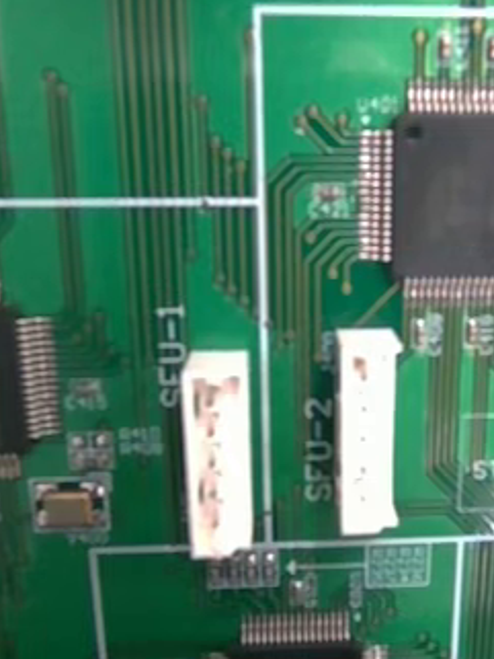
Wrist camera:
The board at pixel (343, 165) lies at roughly 5.0 cm from the camera.
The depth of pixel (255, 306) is 5.2 cm.
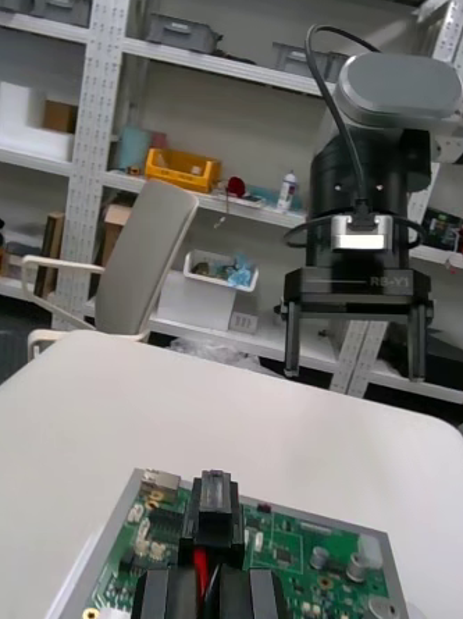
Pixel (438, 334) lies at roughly 317.0 cm from the camera.
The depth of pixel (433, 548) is 64.5 cm.
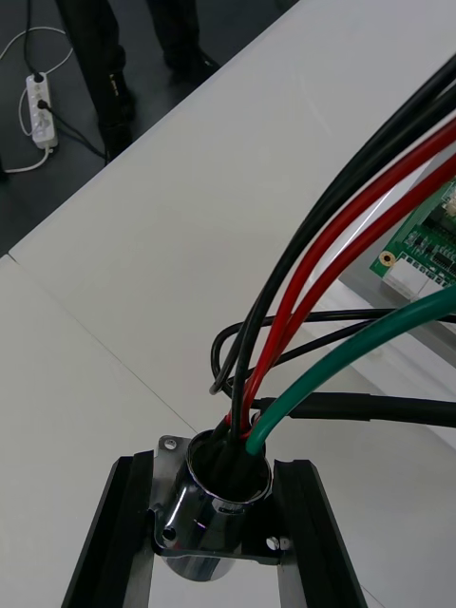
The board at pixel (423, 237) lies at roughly 21.8 cm from the camera.
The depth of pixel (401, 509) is 30.6 cm.
